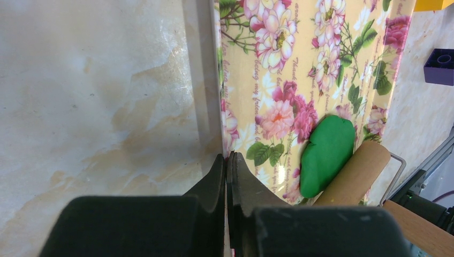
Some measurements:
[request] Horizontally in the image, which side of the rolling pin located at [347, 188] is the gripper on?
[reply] Left.
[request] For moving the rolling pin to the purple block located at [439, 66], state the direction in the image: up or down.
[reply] Up.
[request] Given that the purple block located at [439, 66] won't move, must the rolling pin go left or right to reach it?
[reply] Right.
